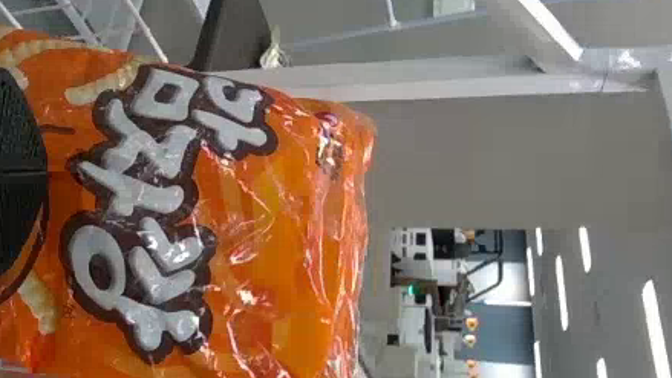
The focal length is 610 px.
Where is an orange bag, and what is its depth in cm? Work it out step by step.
Location: (185, 282)
Edges: (68, 377), (146, 63)
Size in pixels = sqrt((146 - 68)^2 + (377 - 63)^2) = 324 px
Real size: about 8.9 cm
Depth = focal length * real size / size in pixels = 610 * 8.9 / 324 = 16.8 cm
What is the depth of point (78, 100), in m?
0.170
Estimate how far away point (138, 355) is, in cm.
15.1
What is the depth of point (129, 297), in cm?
15.3
